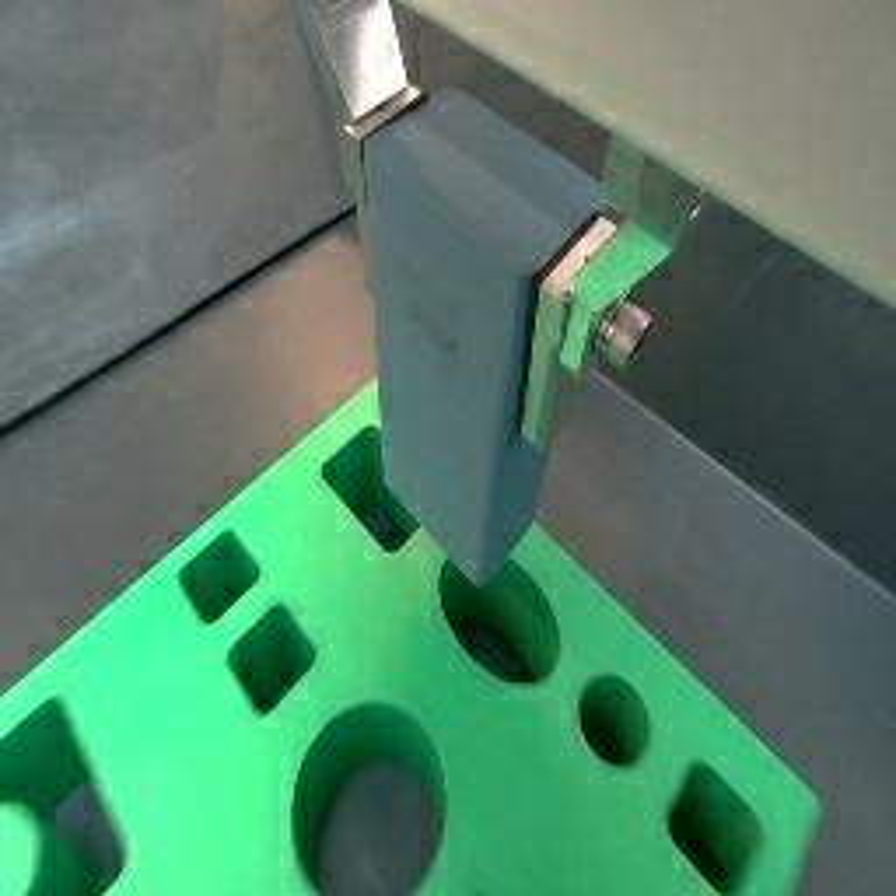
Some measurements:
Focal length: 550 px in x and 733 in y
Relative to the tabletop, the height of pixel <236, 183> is 1.5 inches.
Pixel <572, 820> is 1.9 inches above the tabletop.
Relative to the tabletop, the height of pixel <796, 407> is 1.8 inches.
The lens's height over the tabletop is 9.7 inches.
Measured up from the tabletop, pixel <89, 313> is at 0.9 inches.
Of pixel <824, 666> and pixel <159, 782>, pixel <159, 782> is higher.
